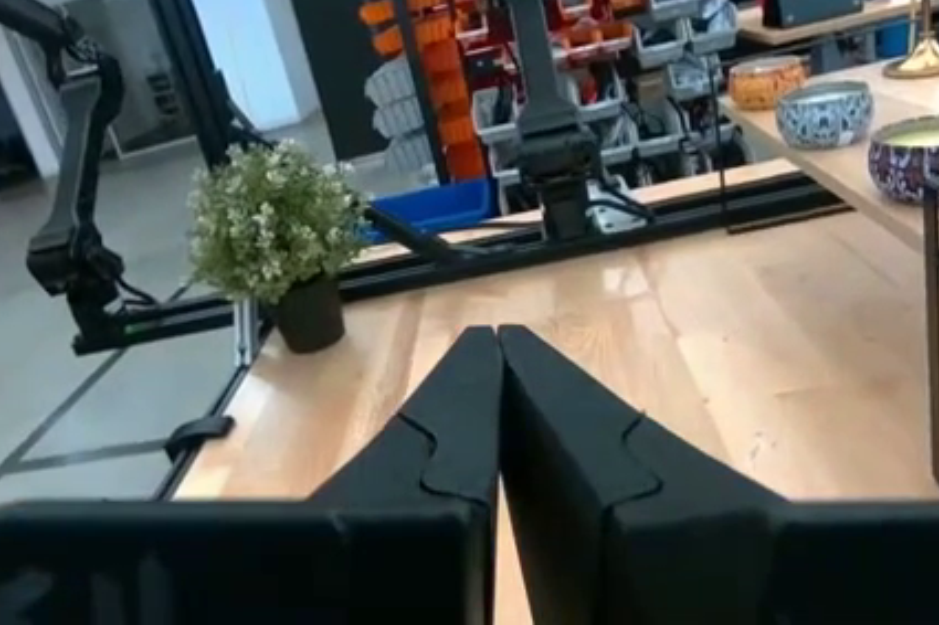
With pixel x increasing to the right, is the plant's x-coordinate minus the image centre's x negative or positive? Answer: negative
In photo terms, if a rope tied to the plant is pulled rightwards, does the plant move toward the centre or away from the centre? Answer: toward the centre
